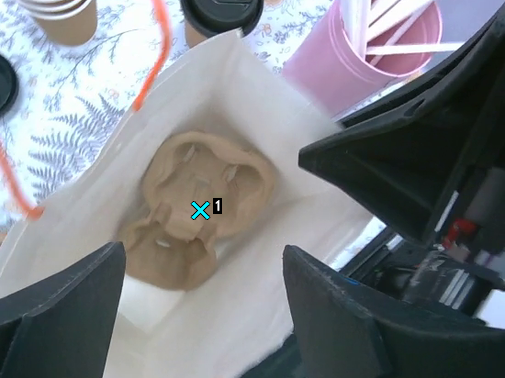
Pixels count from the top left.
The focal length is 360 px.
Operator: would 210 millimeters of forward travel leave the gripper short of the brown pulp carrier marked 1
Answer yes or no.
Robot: No
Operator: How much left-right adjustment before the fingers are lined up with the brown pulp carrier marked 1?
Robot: Left: 5 millimeters
